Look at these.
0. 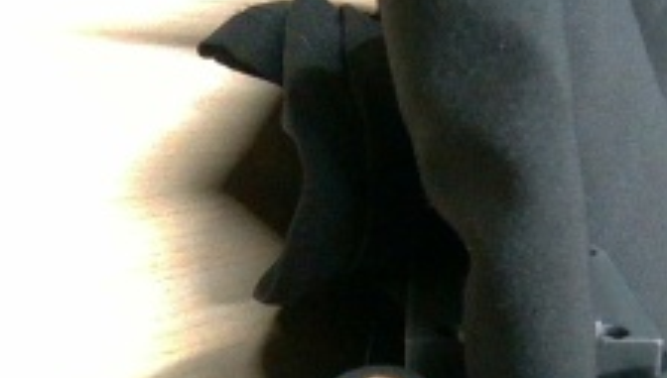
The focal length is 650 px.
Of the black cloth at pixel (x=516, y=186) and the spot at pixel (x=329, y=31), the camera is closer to the black cloth at pixel (x=516, y=186).
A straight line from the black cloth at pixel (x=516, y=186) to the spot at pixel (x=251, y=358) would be 0.067 metres long.
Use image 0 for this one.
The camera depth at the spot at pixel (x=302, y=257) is 0.112 metres.
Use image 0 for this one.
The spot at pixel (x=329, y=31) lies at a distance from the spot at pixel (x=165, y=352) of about 0.070 metres.
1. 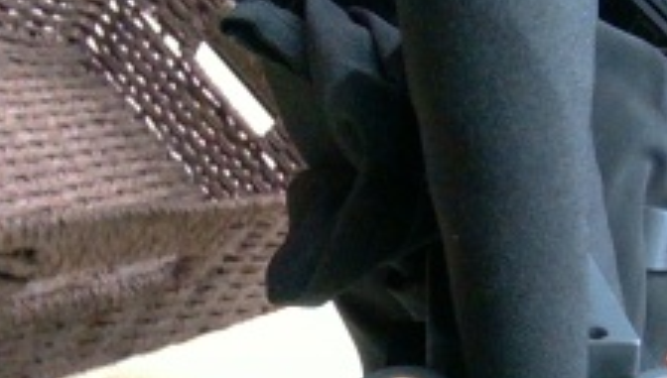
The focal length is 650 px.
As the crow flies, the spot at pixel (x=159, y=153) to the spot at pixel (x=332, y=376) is 0.200 metres.
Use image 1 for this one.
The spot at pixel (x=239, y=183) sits 0.463 metres from the camera.
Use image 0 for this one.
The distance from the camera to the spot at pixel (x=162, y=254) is 0.112 metres.
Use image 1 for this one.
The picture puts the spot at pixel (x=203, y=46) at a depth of 0.472 metres.
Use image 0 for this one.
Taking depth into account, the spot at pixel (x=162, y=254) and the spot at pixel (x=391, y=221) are 0.039 metres apart.
